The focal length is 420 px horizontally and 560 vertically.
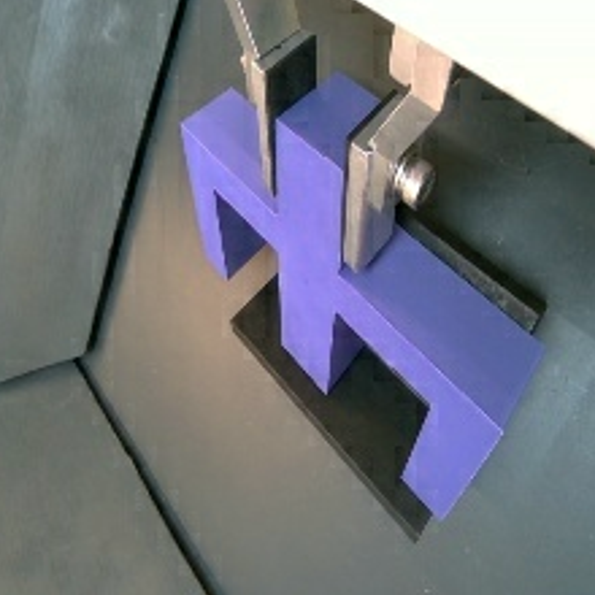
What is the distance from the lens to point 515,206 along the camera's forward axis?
182mm

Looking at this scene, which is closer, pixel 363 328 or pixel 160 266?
pixel 363 328

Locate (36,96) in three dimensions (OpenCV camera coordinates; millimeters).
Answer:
(-182, -106, 292)

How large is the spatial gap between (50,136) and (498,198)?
296 mm

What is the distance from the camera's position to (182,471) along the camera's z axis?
307mm

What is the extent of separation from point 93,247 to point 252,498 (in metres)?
0.192

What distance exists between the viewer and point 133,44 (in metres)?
0.288

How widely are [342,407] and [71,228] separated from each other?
24.3 cm

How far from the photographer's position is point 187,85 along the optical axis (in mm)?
293

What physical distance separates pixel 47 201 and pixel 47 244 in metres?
0.026

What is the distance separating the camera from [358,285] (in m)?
0.145

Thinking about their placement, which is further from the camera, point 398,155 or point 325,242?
point 325,242

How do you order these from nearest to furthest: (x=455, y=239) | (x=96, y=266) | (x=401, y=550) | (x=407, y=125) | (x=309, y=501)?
1. (x=407, y=125)
2. (x=455, y=239)
3. (x=401, y=550)
4. (x=309, y=501)
5. (x=96, y=266)

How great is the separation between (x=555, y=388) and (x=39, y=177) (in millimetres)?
341

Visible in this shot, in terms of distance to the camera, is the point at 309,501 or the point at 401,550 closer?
the point at 401,550

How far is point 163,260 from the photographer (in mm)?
311

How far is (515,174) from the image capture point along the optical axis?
18.2 cm

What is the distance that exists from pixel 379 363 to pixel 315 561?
10.1 centimetres

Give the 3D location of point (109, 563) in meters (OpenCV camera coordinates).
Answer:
(-0.133, 0.142, 0.298)

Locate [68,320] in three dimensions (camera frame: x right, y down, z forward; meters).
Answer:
(-0.188, 0.014, 0.347)

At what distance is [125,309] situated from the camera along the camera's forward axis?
0.340 m

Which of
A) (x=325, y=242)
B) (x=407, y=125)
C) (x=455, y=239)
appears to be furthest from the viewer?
(x=455, y=239)

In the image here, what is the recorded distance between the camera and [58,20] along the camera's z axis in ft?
0.918
